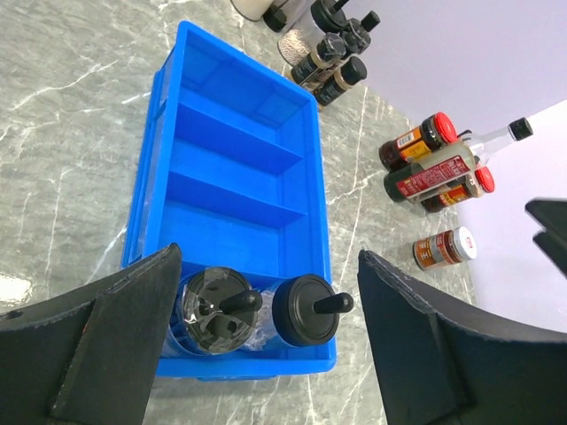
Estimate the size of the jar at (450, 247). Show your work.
Physical size ≈ 11.0 cm
Edge pixels: (414, 258), (474, 240)
Size in the image = √((474 - 414)² + (258 - 240)²) = 63 px
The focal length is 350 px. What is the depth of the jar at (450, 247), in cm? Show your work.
Distance = focal length × physical size / size in the image = 350 × 11.0 / 63 = 61.1 cm
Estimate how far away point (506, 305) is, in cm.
78.6
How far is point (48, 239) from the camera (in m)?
0.295
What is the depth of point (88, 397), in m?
0.080
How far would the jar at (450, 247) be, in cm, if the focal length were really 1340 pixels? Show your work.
Distance = focal length × physical size / size in the image = 1340 × 11.0 / 63 = 234.0 cm
